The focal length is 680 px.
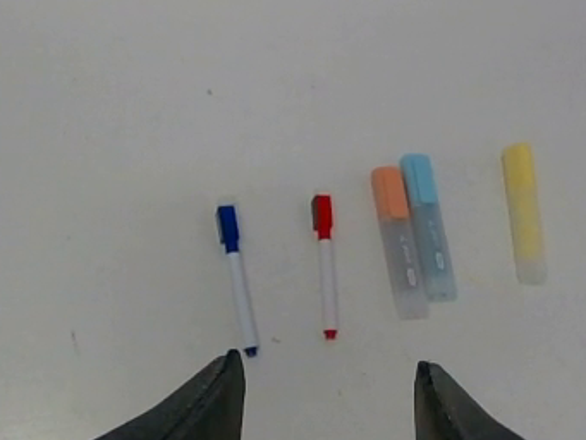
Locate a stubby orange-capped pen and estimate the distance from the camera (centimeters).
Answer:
(399, 241), 49.4 centimeters

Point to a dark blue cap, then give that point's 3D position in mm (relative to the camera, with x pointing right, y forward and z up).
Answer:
(229, 227), at (-42, 468, -6)

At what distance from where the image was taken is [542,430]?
46.5 centimetres

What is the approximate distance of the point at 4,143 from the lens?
0.469 meters

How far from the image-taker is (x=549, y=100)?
23.71 inches

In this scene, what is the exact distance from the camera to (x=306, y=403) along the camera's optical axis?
1.441ft

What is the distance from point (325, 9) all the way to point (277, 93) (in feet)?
0.325

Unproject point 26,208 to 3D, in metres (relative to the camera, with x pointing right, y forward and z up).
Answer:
(-0.170, 0.453, 0.006)

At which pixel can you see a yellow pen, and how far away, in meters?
(523,212), 0.531 meters

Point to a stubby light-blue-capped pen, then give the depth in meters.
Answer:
(428, 226), 0.505 meters

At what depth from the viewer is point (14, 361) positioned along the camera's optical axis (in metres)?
0.412

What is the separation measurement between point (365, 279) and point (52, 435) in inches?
9.04

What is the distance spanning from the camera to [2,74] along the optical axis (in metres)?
0.489

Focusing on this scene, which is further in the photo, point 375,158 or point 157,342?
point 375,158

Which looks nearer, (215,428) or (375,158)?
(215,428)

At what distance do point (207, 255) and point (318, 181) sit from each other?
10.4 cm

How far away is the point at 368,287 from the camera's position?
1.589 ft

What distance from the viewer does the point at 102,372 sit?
0.420 metres

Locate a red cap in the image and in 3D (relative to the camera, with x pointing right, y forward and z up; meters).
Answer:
[323,215], at (0.023, 0.488, 0.002)

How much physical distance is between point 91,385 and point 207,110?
21.5cm

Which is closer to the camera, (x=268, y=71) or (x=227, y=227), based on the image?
(x=227, y=227)

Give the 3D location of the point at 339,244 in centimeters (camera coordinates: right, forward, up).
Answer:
(3.5, 49.4, -1.9)
